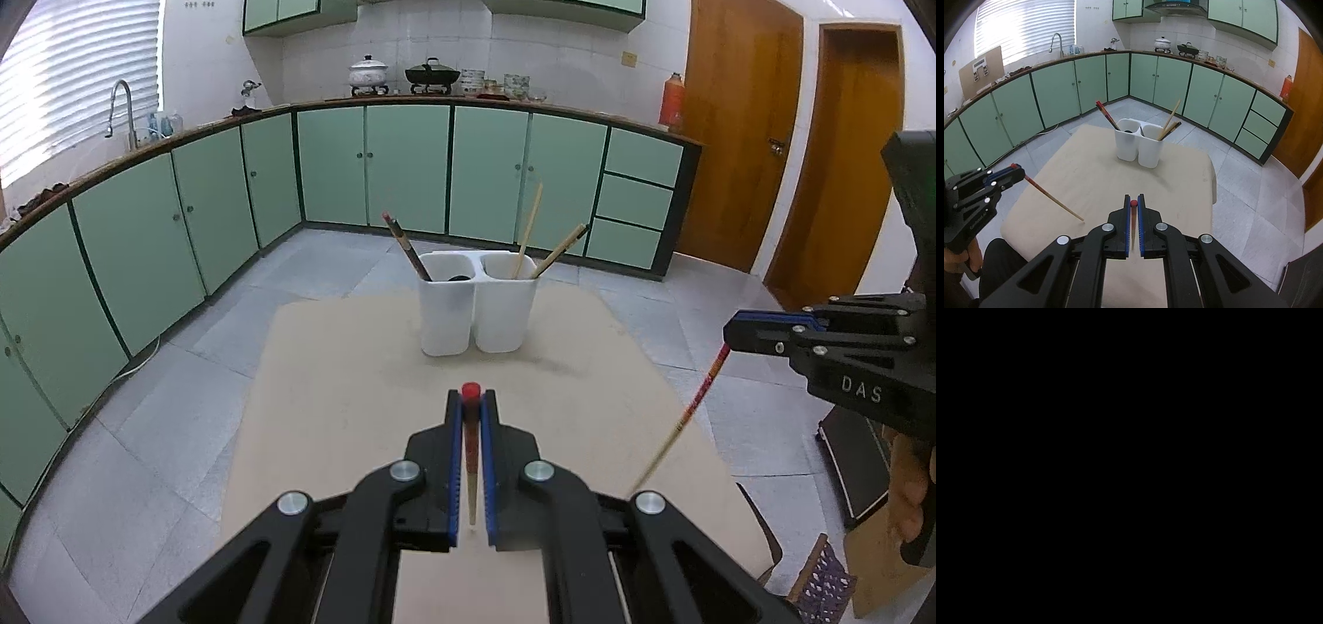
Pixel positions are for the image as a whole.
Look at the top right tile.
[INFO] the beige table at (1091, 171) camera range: 456 mm.
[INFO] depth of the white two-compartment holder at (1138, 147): 438 mm.
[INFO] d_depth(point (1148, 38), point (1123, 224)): 1704 mm.
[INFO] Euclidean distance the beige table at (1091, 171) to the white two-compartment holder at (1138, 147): 170 mm.
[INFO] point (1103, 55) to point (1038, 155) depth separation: 211 mm.
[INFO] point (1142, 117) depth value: 1733 mm.
